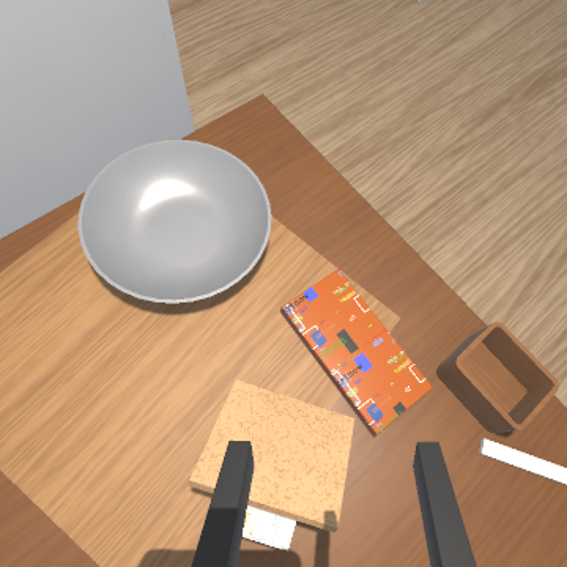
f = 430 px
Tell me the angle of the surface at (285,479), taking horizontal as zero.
Approximately 30°
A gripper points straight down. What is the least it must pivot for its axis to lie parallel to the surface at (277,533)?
Approximately 90°
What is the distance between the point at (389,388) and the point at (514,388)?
Approximately 12.4 centimeters
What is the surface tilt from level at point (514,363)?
Approximately 89°
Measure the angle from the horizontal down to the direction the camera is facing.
Approximately 68°
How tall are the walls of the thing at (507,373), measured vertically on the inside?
Approximately 4.0 centimeters
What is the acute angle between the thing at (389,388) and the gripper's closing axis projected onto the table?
Approximately 52°
